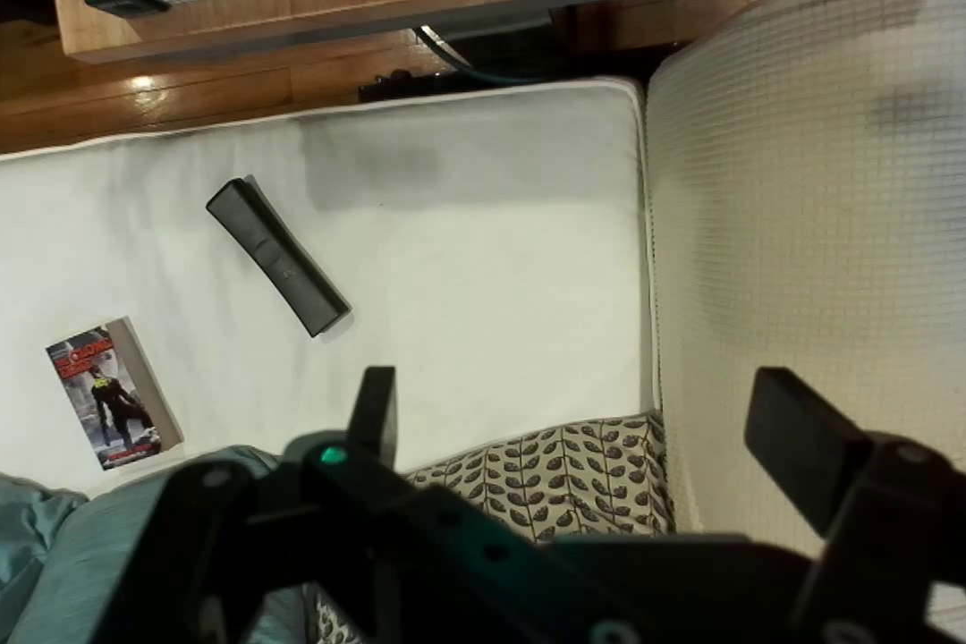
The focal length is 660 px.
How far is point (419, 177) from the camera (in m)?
0.69
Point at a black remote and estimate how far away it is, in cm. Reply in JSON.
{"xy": [240, 207], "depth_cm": 72.7}
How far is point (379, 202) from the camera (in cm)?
70.9
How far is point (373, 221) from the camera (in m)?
0.71
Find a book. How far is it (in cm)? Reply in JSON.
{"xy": [101, 365], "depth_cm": 80.4}
